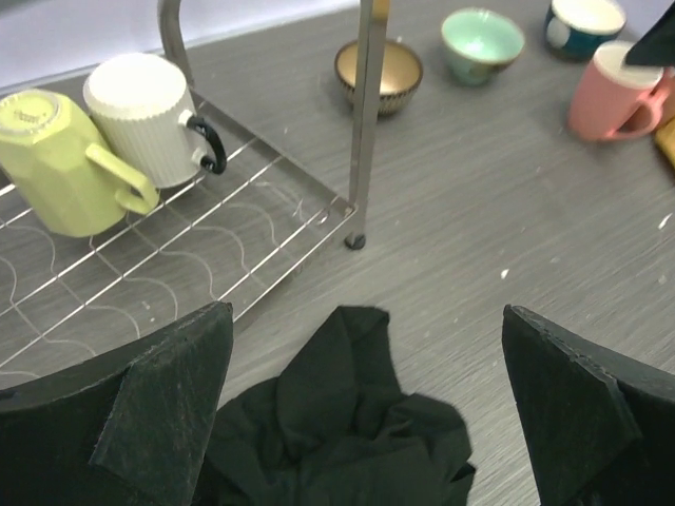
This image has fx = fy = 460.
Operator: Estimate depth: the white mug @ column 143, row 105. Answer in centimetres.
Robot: 40.4cm from the camera.
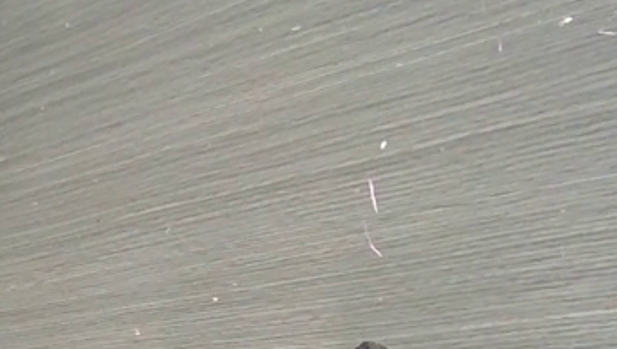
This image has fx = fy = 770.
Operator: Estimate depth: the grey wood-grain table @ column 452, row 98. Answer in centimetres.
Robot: 36.2cm from the camera.
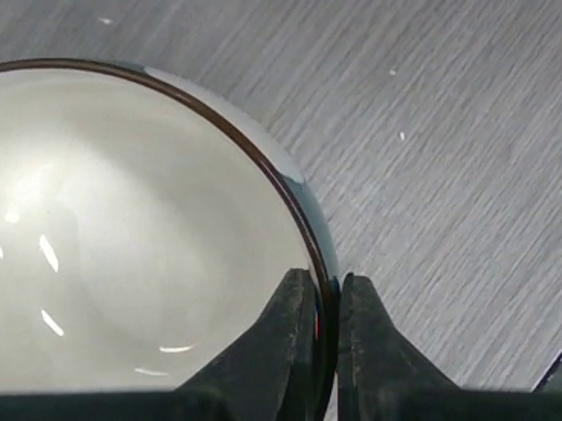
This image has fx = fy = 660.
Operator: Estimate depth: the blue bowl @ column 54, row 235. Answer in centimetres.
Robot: 17.1cm from the camera.
